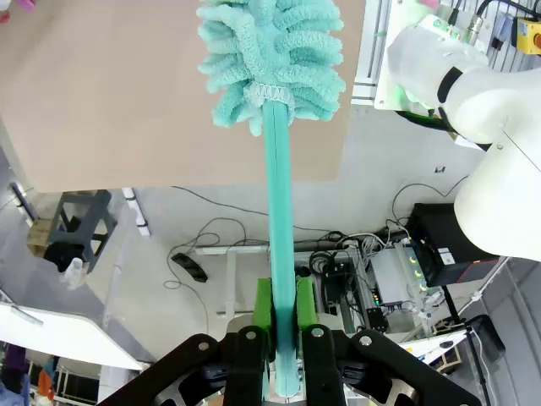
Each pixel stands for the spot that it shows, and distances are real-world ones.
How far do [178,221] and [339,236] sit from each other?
1.044 metres

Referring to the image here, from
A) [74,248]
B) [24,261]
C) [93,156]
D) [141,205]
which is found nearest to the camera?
[93,156]

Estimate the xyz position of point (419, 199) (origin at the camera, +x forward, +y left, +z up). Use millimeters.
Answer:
(1812, -917, 59)

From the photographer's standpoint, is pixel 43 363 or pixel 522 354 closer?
pixel 522 354

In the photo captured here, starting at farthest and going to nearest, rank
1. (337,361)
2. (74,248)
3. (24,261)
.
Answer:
(24,261)
(74,248)
(337,361)

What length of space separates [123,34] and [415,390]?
0.451 metres

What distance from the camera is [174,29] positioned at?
1.093ft

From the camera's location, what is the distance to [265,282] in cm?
13.4

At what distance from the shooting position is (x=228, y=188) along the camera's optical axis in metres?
1.681

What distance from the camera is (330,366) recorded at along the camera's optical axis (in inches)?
3.41

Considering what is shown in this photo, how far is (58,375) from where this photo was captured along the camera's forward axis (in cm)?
377.1

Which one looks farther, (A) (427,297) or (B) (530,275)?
(B) (530,275)

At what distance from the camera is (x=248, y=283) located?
7.564 feet

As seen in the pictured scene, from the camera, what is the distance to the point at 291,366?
122 millimetres

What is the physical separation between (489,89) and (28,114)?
2.239 ft

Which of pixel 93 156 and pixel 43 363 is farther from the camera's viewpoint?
pixel 43 363

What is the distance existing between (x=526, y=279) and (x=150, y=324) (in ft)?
13.133

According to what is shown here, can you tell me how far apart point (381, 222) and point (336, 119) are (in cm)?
163.3

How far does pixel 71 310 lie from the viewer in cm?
273.2

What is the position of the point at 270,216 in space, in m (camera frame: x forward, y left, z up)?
(0.119, 0.002, -0.003)

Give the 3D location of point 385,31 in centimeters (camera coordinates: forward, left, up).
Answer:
(46.9, -19.9, 32.1)

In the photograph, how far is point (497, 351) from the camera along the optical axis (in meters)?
1.704

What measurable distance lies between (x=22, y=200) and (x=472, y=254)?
297.5cm
